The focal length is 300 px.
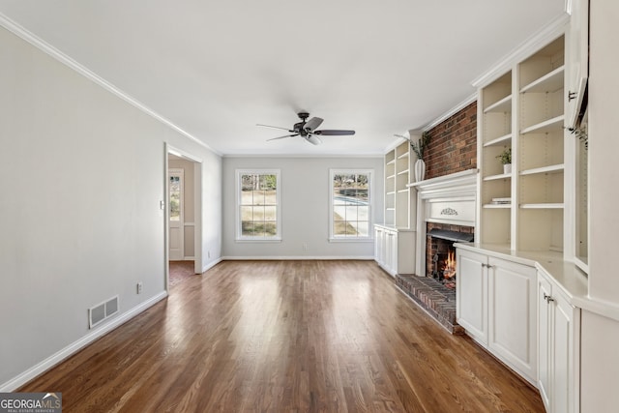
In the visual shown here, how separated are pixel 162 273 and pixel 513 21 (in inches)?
189

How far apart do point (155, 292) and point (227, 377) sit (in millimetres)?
2413

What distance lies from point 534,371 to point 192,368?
8.32ft

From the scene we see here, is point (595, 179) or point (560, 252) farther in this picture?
point (560, 252)

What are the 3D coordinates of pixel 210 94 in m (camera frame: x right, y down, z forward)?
(-1.12, -1.27, 3.43)

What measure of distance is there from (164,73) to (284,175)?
184 inches

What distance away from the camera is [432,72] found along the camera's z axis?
2.90 m

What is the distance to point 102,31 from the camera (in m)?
2.20

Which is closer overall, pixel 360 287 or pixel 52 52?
pixel 52 52

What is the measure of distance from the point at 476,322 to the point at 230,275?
4.35 m

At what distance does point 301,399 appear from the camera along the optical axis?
2029 millimetres

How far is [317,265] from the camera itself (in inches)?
266

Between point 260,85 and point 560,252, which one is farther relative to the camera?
point 260,85

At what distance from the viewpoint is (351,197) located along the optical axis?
7531 mm

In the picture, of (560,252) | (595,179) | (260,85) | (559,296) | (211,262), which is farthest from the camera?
(211,262)

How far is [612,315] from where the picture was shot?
118cm

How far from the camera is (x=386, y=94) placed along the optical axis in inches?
136

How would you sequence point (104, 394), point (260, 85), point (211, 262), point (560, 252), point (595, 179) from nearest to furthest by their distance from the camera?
point (595, 179) < point (104, 394) < point (560, 252) < point (260, 85) < point (211, 262)

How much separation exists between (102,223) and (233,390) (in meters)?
2.15

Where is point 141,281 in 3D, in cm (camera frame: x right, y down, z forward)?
(-212, 95, 382)

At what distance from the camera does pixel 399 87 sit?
10.7 ft

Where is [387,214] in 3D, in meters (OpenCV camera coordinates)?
(1.81, 0.18, 7.04)

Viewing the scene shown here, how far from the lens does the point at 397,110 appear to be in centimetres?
408
